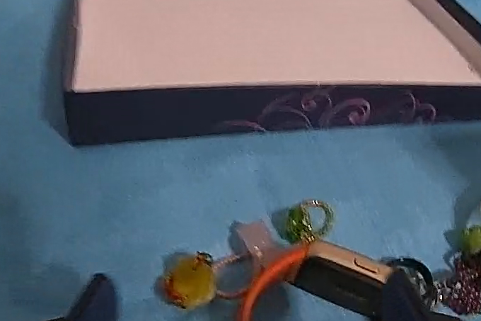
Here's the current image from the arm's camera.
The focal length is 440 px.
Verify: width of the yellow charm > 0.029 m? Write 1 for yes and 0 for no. 0
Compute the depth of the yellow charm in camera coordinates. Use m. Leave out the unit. 0.146
